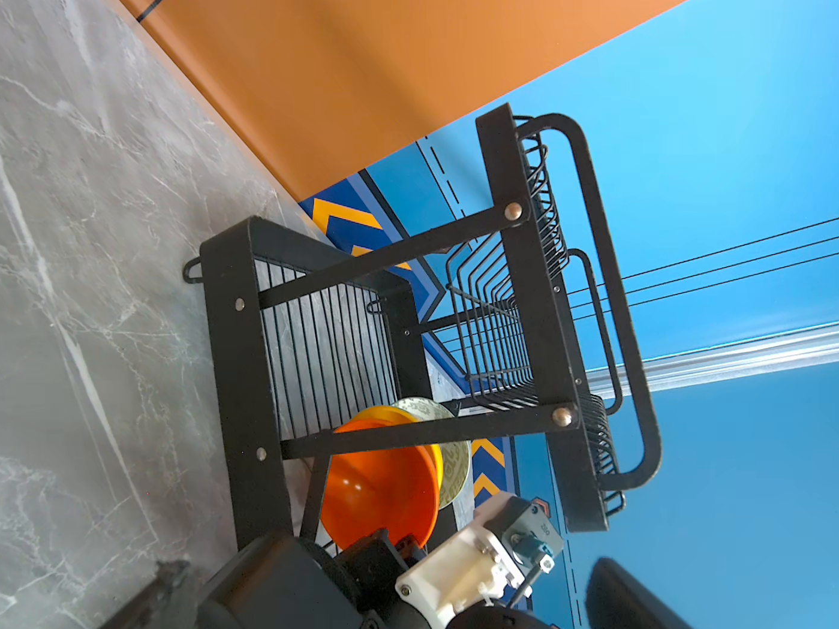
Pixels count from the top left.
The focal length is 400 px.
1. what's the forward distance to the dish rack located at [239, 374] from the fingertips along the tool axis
18.9cm
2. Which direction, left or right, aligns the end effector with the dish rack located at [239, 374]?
left
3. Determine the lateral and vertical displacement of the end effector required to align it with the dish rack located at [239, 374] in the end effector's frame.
left 11.2cm, down 5.4cm
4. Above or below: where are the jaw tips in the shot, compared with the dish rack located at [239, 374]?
below
